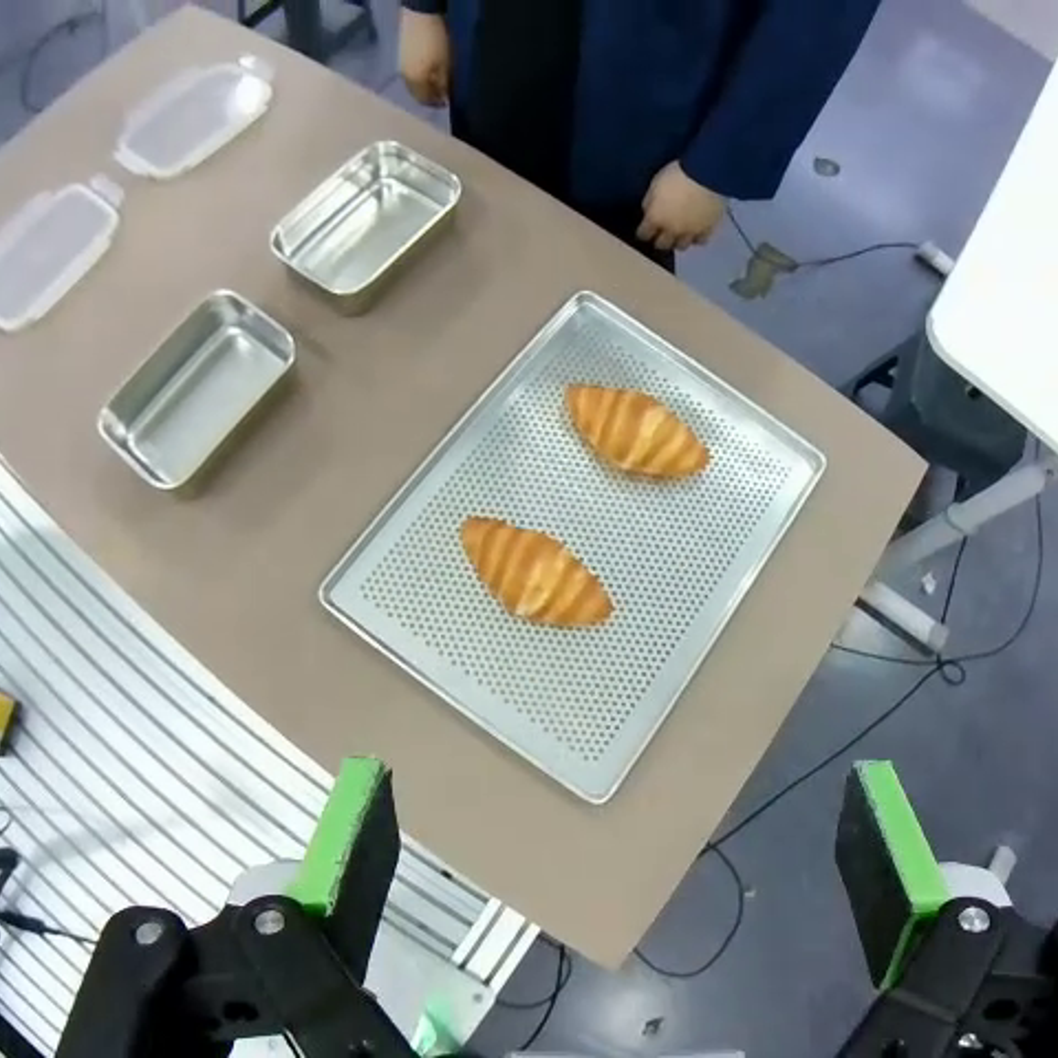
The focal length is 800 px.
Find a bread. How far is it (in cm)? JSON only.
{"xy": [525, 567], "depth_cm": 66.0}
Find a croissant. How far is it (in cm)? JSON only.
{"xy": [629, 428], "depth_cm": 71.3}
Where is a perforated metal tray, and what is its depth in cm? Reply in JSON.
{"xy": [574, 699], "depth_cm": 68.2}
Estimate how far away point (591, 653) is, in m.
0.696
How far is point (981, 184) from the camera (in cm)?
224.2
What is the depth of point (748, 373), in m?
0.806
